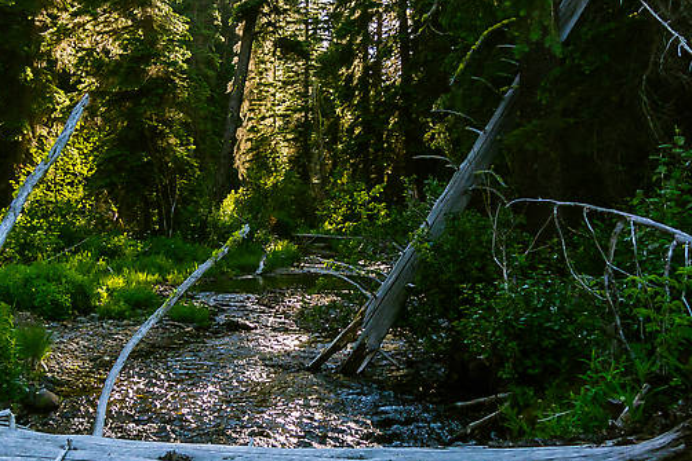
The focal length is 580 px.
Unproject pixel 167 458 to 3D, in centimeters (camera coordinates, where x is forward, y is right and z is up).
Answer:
(255, -81, -103)

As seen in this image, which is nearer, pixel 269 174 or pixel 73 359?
pixel 73 359

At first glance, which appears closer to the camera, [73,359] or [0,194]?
[73,359]

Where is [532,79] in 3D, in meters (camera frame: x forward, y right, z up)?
(6.69, 2.06, 1.70)

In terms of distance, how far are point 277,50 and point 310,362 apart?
15834 mm

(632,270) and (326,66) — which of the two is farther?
(326,66)

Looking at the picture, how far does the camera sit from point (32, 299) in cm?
855

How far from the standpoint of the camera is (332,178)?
19419mm

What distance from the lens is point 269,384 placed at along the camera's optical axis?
21.0 feet

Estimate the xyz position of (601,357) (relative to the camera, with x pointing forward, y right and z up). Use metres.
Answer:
(4.01, 1.67, -0.84)

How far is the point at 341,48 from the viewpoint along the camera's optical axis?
53.4 feet

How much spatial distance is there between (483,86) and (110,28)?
11.6 metres

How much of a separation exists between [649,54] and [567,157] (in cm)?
145

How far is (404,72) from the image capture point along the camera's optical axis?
15021mm

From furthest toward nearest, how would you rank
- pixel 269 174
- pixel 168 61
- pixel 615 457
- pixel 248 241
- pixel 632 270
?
pixel 269 174 → pixel 248 241 → pixel 168 61 → pixel 632 270 → pixel 615 457

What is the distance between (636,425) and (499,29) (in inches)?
270

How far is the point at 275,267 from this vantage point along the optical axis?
16153mm

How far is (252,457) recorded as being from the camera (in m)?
2.59

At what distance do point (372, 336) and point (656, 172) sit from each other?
362cm

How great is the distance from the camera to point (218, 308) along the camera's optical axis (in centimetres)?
1054

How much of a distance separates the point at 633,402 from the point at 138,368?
5385 millimetres

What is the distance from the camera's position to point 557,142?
21.2 ft

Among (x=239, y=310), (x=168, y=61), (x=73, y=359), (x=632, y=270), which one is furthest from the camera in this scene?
(x=168, y=61)
